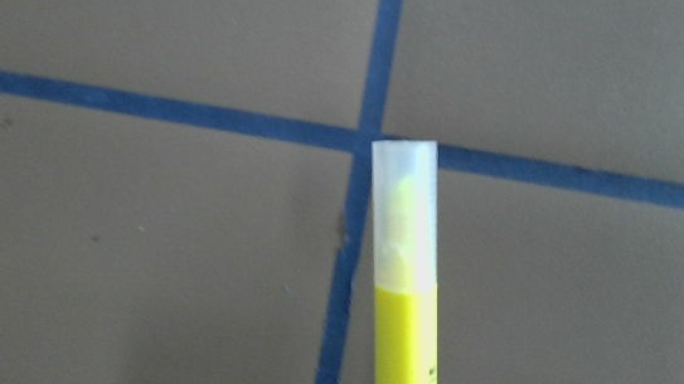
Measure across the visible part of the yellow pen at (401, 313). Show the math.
Physical size ≈ 1.7 cm
Edges: (374, 314), (437, 313)
Size in pixels = √((437 − 374)² + (314 − 313)²) = 63 px
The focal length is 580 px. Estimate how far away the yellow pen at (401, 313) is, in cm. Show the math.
Depth = focal length × physical size / size in pixels = 580 × 1.7 / 63 = 15.7 cm
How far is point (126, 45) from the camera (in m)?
0.259
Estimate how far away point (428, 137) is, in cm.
24.7
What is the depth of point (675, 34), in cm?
24.1
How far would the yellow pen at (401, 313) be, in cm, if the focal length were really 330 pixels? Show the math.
Depth = focal length × physical size / size in pixels = 330 × 1.7 / 63 = 8.9 cm
